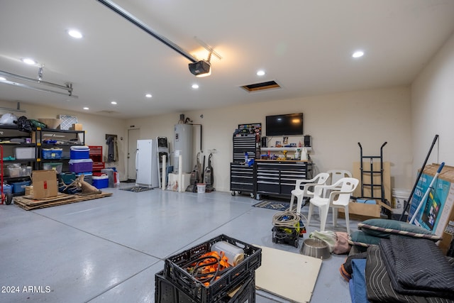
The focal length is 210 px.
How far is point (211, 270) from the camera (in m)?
1.262
